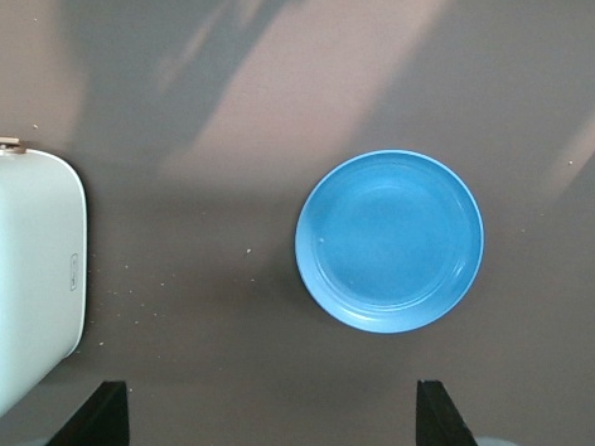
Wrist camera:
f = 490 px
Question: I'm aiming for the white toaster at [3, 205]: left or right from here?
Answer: The white toaster at [3, 205]? left.

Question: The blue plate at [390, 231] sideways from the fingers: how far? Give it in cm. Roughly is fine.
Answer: That's 10 cm to the right.

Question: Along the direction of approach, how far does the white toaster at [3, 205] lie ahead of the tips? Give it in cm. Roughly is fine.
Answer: About 22 cm, forward only.

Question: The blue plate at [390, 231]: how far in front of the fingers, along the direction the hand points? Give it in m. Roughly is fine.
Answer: 0.37 m from the fingertips.

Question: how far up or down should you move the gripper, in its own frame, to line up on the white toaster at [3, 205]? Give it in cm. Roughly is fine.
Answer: Move the gripper 4 cm up.

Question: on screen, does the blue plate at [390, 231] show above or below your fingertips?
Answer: In the camera image, the blue plate at [390, 231] is above the fingertips.

